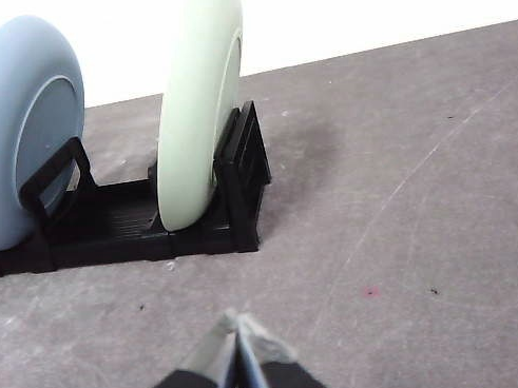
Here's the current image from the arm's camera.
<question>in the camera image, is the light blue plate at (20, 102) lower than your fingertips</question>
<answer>No.</answer>
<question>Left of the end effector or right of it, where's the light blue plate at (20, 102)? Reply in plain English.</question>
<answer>Looks like left.</answer>
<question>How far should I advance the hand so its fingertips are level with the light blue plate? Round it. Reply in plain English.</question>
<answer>0.23 m from the fingertips.</answer>
